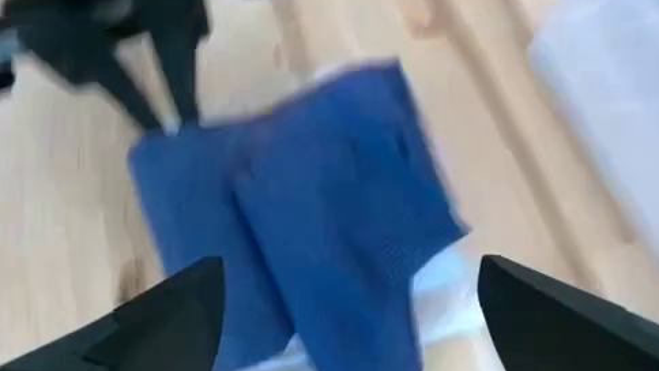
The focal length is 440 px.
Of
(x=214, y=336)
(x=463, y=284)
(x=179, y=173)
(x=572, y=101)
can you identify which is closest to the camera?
(x=214, y=336)

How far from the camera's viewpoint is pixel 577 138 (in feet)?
0.956

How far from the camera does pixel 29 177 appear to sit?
252 mm

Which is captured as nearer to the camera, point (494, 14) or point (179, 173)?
point (179, 173)

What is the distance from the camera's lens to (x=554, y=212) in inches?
10.59

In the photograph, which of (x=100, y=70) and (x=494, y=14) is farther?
(x=494, y=14)

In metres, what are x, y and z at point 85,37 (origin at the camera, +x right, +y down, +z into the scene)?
(-0.097, -0.059, 0.174)

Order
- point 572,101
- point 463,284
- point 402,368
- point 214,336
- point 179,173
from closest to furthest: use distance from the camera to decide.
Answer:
1. point 214,336
2. point 179,173
3. point 402,368
4. point 463,284
5. point 572,101

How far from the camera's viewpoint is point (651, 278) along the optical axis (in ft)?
0.840

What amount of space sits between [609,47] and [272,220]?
11.29 inches

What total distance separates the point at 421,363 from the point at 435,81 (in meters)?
0.182

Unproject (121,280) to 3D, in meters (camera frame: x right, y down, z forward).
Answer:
(-0.112, 0.051, 0.231)

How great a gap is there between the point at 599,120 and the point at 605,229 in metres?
0.076

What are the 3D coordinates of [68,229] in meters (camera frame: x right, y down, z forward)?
(-0.146, 0.025, 0.241)

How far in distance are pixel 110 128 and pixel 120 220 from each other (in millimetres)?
61

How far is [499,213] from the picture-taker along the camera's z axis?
0.265 meters

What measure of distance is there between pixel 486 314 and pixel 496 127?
210 millimetres

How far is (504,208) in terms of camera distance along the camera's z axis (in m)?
0.267

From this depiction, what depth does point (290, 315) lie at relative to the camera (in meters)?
0.179

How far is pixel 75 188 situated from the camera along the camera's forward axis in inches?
9.91

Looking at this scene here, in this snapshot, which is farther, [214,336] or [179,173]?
[179,173]

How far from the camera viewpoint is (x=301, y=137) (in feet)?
0.609

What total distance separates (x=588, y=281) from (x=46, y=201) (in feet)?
1.026
